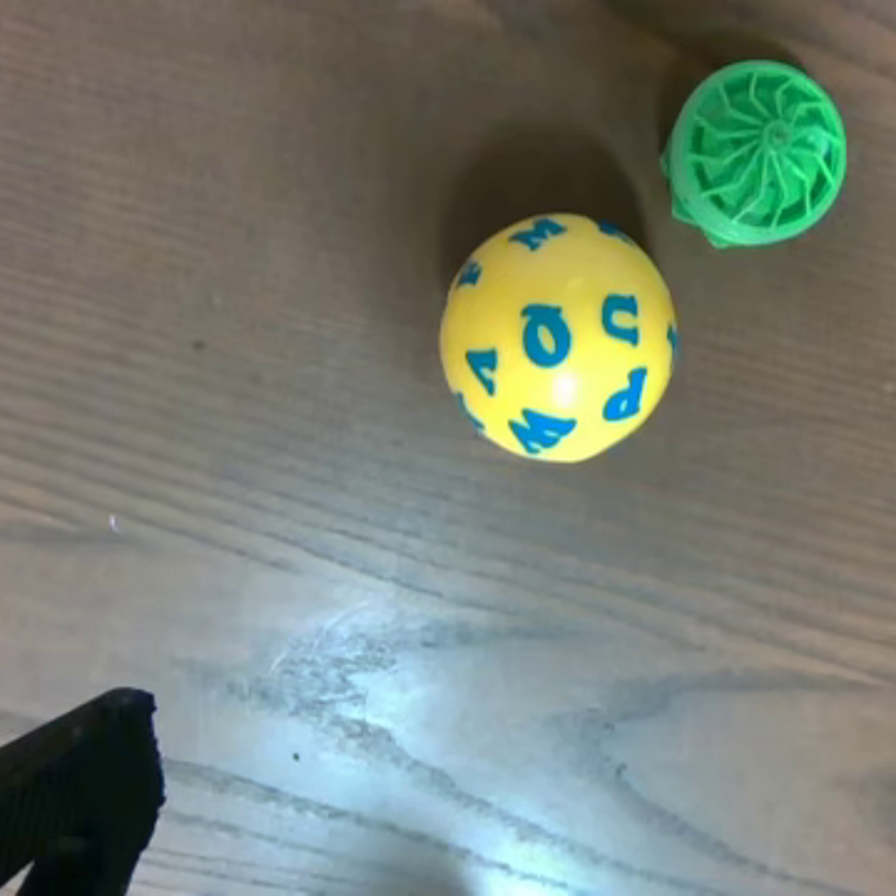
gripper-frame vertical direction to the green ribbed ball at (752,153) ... up
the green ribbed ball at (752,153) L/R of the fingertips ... right
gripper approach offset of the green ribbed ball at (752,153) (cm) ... 17.1
